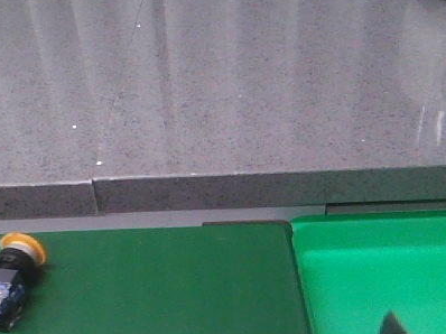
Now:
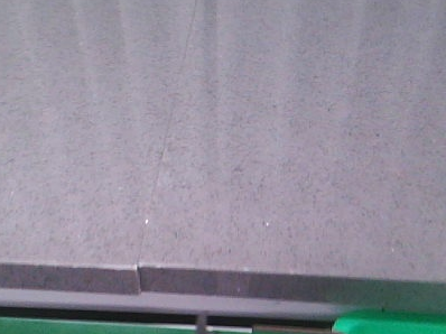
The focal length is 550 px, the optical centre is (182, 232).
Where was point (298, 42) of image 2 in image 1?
[237, 16]
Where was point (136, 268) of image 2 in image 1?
[90, 182]
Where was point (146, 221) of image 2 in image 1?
[99, 148]
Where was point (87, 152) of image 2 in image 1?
[43, 105]
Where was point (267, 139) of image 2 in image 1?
[210, 84]
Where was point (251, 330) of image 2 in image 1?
[200, 224]
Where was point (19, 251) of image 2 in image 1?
out of view
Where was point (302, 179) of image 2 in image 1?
[243, 109]
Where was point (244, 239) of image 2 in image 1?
[191, 153]
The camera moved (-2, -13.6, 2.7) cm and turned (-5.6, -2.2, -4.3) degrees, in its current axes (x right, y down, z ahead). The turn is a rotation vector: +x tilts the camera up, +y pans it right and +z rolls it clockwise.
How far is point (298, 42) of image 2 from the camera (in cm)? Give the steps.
In image 1: (237, 16)
Lens distortion: small
Corrected for the turn = (237, 16) rotated by (5.6, 2.2, 4.3) degrees = (280, -44)
Disparity in y = -44 − 42 = -86 px
Pixels from centre = -44 − 232 = -276 px
Depth = (focal length × move down − pixels from centre × move ahead) / disparity = (550 × (-13.6) − (-276) × 2.7) / (-86) = (-7480 − (-745.2)) / (-86) = -6734.8 / (-86) = 78.3 cm
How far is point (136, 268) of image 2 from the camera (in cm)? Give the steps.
In image 1: (90, 182)
Lens distortion: small
Corrected for the turn = (90, 182) rotated by (5.6, 2.2, 4.3) degrees = (116, 122)
Disparity in y = 122 − 268 = -146 px
Pixels from centre = 122 − 232 = -110 px
Depth = (focal length × move down − pixels from centre × move ahead) / disparity = (550 × (-13.6) − (-110) × 2.7) / (-146) = (-7480 − (-297)) / (-146) = -7183 / (-146) = 49.2 cm
